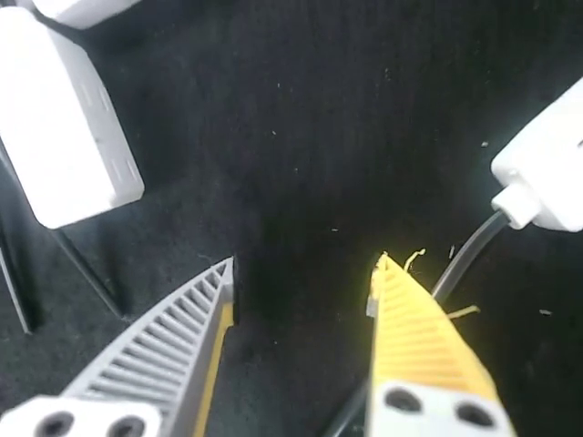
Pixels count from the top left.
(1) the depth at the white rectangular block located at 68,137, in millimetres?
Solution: 103
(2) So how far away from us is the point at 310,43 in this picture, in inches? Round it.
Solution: 5
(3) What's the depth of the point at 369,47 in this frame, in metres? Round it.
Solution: 0.13
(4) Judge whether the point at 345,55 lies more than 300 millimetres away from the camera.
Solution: No
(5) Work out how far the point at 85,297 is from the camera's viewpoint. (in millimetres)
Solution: 137
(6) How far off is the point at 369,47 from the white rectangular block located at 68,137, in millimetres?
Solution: 89
